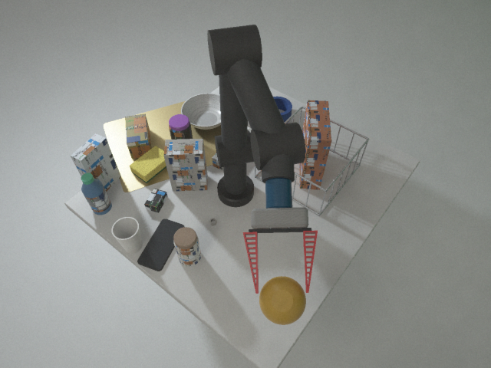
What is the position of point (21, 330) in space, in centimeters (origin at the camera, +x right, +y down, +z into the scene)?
(-91.9, 60.4, 158.9)

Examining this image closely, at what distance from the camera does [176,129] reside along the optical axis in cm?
119.7

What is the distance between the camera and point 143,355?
1530mm

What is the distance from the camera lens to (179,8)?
3191 mm

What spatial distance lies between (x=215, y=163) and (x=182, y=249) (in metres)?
0.353

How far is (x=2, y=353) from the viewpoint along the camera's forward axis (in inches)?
60.46

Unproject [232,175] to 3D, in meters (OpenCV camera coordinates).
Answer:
(-0.036, -0.024, 1.048)

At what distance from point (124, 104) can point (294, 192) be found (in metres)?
1.701

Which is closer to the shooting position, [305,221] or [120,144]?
[305,221]

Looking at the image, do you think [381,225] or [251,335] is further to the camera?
[381,225]

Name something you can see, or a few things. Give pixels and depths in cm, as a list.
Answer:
- bowl [282,300]: 68.1 cm
- box [156,200]: 111.4 cm

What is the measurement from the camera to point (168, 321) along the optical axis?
1611 mm

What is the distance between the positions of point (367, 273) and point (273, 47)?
1.815 m

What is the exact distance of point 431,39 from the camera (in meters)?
2.906

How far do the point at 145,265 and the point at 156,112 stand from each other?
60.5 centimetres

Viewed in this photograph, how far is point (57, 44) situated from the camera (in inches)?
113.21

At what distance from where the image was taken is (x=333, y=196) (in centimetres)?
114.8

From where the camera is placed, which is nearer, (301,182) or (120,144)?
(301,182)
